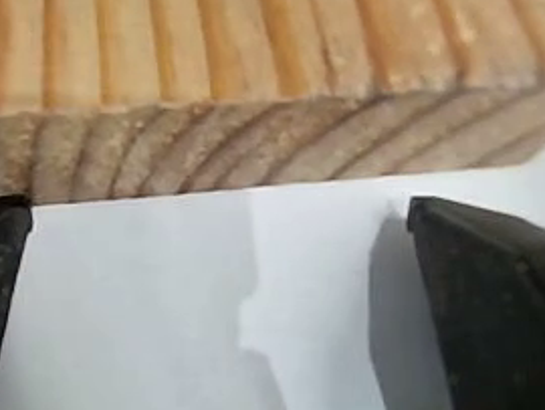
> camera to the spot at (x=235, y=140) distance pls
The scene depth at the spot at (x=235, y=140) is 0.093 m.
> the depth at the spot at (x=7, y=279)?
The spot at (x=7, y=279) has a depth from the camera of 0.090 m.
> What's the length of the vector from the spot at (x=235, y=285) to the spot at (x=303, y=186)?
Straight-line distance, the spot at (x=235, y=285) to the spot at (x=303, y=186): 0.022 m.
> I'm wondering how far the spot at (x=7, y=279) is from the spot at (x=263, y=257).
The 3D distance between the spot at (x=263, y=257) and the spot at (x=7, y=279) comes to 0.039 m.
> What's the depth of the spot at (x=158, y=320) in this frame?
In this image, the depth of the spot at (x=158, y=320) is roughly 0.095 m.
